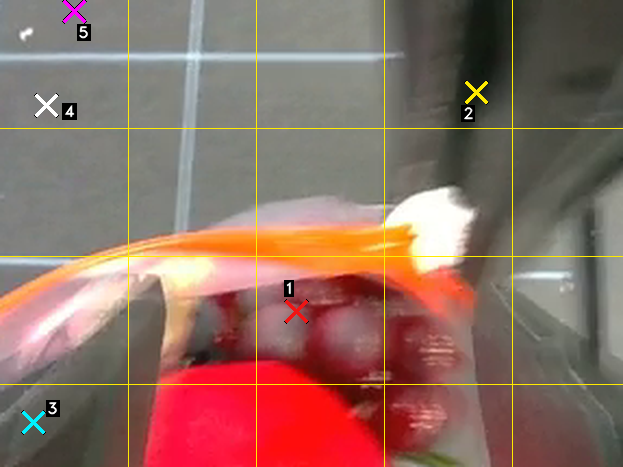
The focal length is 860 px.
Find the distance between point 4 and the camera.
Approximately 42.8 cm.

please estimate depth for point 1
Approximately 21.0 cm.

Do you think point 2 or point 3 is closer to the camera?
Point 3.

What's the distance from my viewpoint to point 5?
Approximately 43.5 cm.

